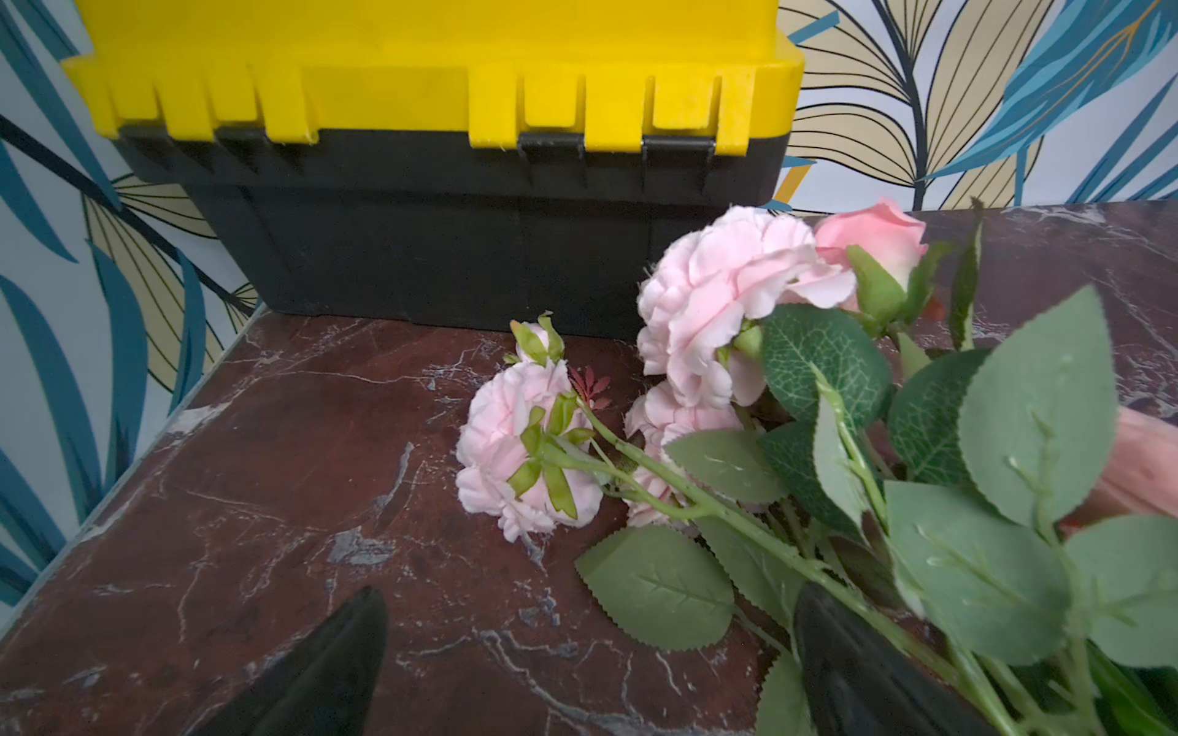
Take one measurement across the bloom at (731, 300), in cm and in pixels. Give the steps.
True size ≈ 7.0 cm
Edges: (666, 373), (803, 223)
Size in pixels = √((803 - 666)² + (373 - 223)²) = 203 px
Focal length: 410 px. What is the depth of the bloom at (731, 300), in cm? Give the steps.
Depth = focal length · true size / size in pixels = 410 · 7.0 / 203 = 14.1 cm
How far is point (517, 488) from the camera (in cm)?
16.7
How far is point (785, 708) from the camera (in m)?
0.15
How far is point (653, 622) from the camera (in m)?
0.17
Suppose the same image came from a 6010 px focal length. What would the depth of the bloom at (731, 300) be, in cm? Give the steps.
Depth = focal length · true size / size in pixels = 6010 · 7.0 / 203 = 207.2 cm
